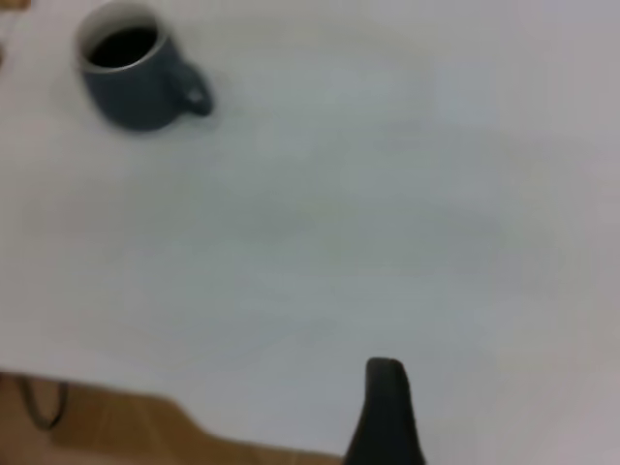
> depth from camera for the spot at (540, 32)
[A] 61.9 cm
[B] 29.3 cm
A
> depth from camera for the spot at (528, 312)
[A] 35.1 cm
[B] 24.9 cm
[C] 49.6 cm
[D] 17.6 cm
C
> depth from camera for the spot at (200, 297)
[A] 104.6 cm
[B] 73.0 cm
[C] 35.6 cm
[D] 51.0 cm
D
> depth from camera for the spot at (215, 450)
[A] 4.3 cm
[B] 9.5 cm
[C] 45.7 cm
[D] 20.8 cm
C
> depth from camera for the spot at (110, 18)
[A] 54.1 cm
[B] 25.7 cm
A
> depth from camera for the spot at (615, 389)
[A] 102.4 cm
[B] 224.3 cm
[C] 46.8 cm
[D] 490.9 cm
C
